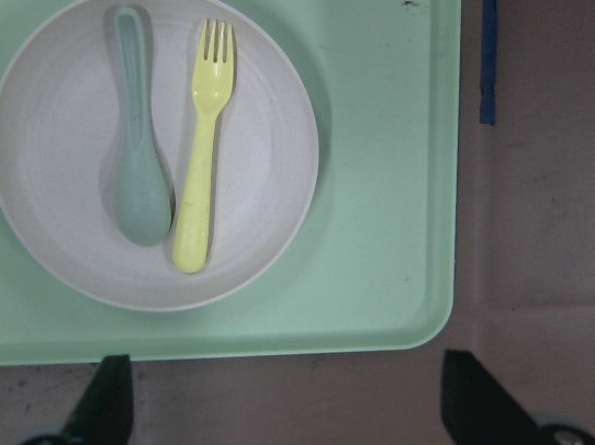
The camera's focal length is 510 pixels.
The forward offset of the plate at pixel (54, 118) from the gripper's fingertips along the approach axis is 174 millimeters.
For the jaws to reach the fork at pixel (215, 60), they need to travel 32 millimeters to the left, 119 millimeters up and 170 millimeters forward.
Relative to where the gripper currently aims, the plate at pixel (54, 118) lies 135 millimeters to the left and 83 millimeters up.
